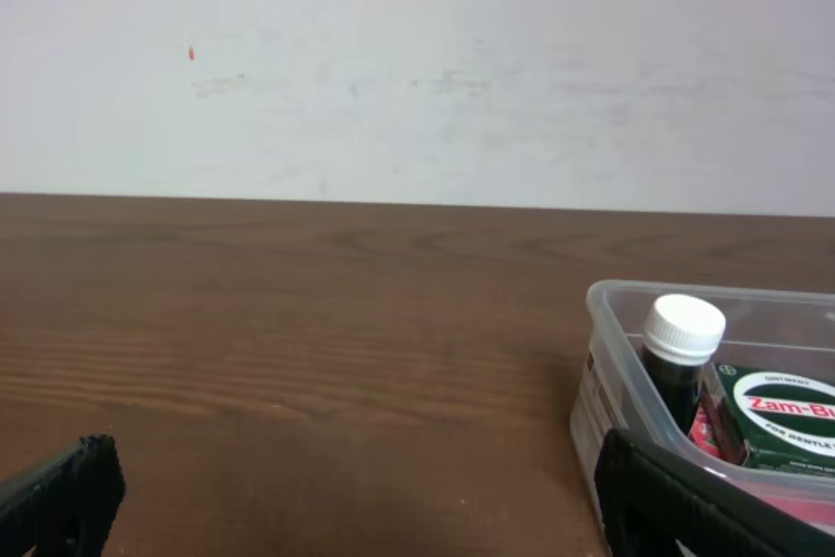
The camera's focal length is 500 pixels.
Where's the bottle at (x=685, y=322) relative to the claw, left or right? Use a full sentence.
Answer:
To bring the tool in line with the bottle, nudge it right.
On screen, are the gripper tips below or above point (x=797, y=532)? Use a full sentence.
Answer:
The gripper tips appear above point (x=797, y=532) in the photo.
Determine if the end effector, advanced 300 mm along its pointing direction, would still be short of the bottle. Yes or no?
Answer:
no
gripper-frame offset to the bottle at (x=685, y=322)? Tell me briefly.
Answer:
Shift 150 mm right, 42 mm down and 120 mm forward.
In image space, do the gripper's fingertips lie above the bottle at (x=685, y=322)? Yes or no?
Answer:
No.
